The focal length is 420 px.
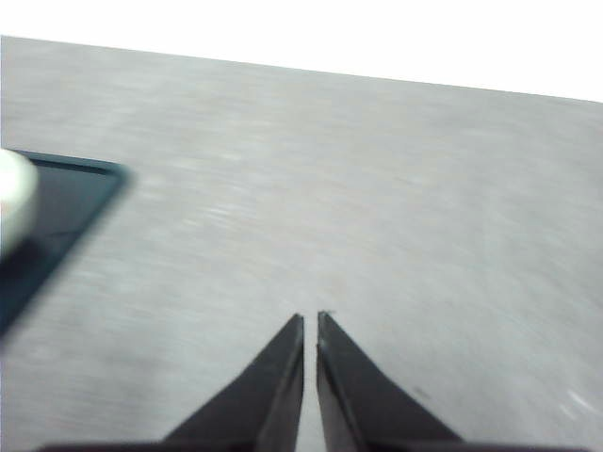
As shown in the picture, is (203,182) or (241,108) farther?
(241,108)

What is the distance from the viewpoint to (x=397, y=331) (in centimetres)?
30.6

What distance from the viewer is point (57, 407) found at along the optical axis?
0.244m

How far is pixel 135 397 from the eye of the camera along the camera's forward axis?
0.252 meters

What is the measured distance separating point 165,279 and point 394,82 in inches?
19.86

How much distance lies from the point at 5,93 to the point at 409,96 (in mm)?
539

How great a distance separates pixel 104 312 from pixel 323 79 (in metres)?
0.487

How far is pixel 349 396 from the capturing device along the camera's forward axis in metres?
0.080

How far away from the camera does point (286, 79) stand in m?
0.643

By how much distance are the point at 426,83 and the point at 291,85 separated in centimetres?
22.0

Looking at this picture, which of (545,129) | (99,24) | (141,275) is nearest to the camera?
(141,275)

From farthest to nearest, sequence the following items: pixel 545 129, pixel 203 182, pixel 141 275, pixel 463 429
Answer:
pixel 545 129 → pixel 203 182 → pixel 141 275 → pixel 463 429

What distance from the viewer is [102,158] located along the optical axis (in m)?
0.438

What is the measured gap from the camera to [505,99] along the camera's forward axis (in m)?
0.661

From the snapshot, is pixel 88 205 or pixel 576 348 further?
pixel 88 205

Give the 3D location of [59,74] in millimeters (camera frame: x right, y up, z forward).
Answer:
(-340, 204, 582)

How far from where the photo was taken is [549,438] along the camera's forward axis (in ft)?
0.840

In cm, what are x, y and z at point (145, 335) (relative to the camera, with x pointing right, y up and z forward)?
(-10.9, -7.4, 28.5)

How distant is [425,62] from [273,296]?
49.9 centimetres

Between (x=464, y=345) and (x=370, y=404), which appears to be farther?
(x=464, y=345)

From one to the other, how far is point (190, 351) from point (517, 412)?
0.210m

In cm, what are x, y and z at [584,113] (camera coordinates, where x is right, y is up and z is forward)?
(41.4, 16.8, 64.5)

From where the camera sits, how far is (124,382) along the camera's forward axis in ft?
0.850
